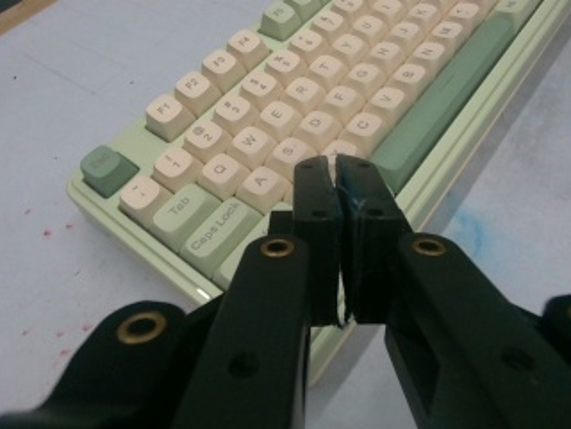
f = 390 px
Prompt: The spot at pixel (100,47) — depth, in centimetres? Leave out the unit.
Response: 30.7

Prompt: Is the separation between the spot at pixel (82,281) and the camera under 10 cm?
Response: no

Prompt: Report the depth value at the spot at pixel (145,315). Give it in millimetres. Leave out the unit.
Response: 66

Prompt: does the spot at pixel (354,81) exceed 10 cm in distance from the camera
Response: yes

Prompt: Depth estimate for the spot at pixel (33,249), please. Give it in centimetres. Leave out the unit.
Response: 20.6

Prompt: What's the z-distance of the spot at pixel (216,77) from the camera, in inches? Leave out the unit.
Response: 7.7

